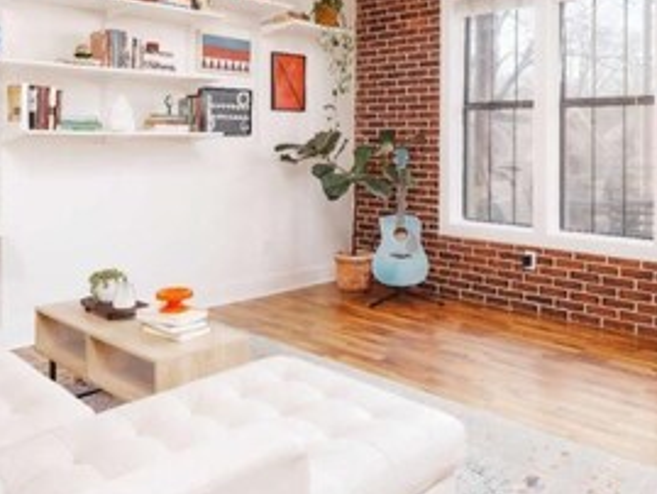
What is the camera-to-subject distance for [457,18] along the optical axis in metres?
4.83

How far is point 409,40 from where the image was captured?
201 inches

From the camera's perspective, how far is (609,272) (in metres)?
4.22

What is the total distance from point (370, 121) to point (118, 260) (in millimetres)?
2338

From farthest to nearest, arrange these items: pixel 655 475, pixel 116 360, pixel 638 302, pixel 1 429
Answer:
1. pixel 638 302
2. pixel 116 360
3. pixel 655 475
4. pixel 1 429

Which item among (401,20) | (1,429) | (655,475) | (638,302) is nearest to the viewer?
(1,429)

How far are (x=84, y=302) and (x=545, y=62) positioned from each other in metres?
3.24

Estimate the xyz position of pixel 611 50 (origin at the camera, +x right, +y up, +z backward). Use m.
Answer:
(1.86, 1.29, -4.15)

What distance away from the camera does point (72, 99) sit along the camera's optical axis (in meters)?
3.91

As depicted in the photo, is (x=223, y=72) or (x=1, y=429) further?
(x=223, y=72)

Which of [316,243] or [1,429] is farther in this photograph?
[316,243]

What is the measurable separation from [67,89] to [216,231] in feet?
4.63

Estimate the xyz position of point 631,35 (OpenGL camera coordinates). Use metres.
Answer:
(1.95, 1.36, -4.06)

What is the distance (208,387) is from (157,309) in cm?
81

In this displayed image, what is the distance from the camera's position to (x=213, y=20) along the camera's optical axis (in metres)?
4.41

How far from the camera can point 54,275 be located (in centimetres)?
398

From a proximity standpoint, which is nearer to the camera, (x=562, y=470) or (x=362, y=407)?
(x=362, y=407)

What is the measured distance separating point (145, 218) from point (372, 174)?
5.52 ft

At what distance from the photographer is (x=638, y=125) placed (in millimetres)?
4104

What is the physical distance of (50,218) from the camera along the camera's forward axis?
3.91 metres

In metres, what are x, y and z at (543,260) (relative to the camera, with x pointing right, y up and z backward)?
(1.46, -0.06, -4.53)

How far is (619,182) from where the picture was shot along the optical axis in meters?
4.24

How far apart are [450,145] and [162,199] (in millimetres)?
2135
